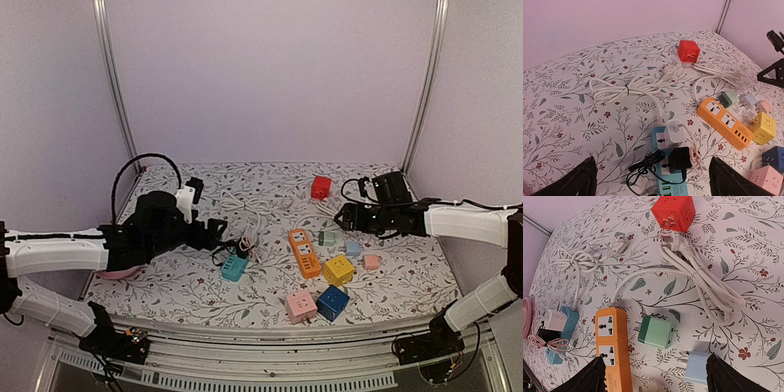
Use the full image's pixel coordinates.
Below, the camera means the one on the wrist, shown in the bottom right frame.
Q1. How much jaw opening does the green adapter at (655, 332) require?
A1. Around 4.9 centimeters.

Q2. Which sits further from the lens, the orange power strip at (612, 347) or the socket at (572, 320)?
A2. The socket.

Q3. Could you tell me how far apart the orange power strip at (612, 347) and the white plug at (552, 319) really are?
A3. Around 14.9 centimeters.

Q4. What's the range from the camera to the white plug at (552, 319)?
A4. Around 23.0 centimeters.

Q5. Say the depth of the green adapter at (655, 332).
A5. Around 18.7 centimeters.

